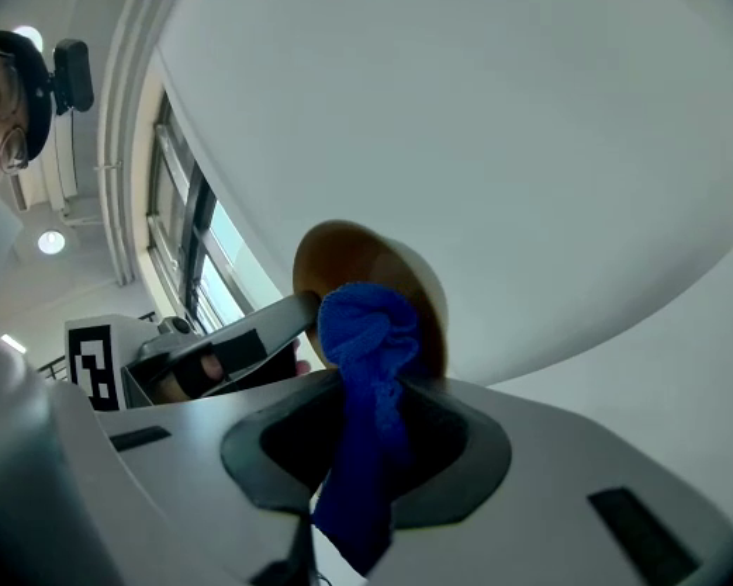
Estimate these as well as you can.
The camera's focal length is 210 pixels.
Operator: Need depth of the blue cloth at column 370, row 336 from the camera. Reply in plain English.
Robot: It's roughly 9.6 cm from the lens.
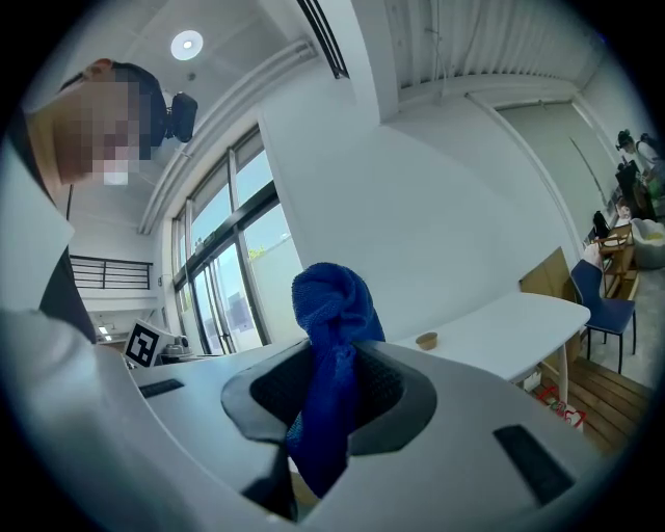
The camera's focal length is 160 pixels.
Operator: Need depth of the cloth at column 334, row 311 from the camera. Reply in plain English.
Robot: It's roughly 9.6 cm from the lens.
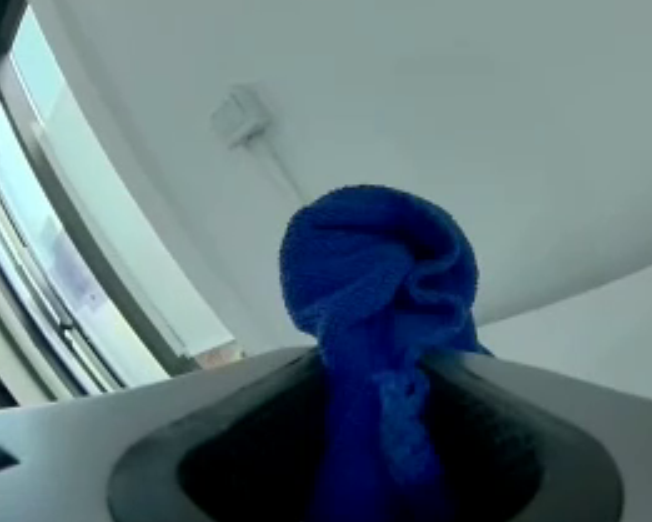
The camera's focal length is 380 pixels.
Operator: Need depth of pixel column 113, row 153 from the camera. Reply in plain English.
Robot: It's roughly 79.0 cm from the lens.
